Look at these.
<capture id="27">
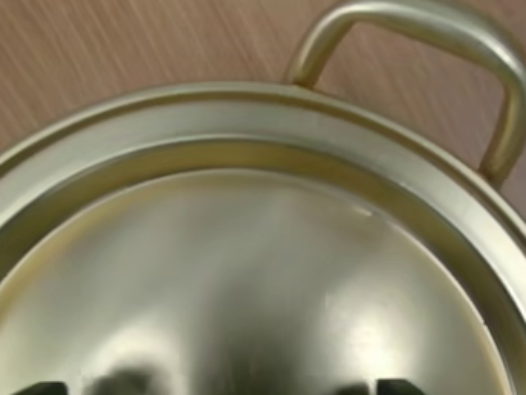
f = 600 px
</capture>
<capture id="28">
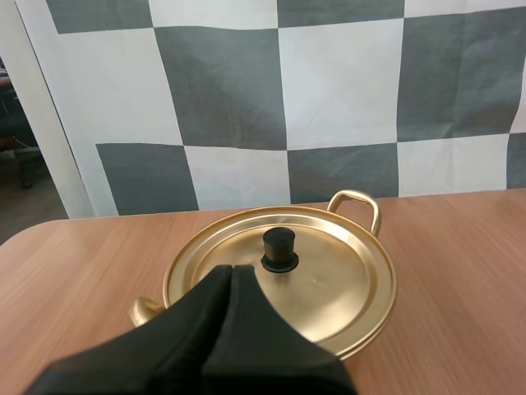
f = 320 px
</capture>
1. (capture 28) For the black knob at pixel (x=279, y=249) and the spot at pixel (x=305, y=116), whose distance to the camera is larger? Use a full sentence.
Of the black knob at pixel (x=279, y=249) and the spot at pixel (x=305, y=116), the more distant from the viewpoint is the spot at pixel (x=305, y=116).
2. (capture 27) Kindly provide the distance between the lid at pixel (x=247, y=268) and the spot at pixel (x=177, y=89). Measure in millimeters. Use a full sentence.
The direct distance between the lid at pixel (x=247, y=268) and the spot at pixel (x=177, y=89) works out to 44 millimeters.
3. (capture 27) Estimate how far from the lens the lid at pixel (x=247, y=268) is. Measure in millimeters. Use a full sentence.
The distance from the camera to the lid at pixel (x=247, y=268) is 139 millimeters.
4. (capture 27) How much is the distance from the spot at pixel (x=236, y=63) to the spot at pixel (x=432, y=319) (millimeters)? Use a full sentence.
The direct distance between the spot at pixel (x=236, y=63) and the spot at pixel (x=432, y=319) works out to 119 millimeters.
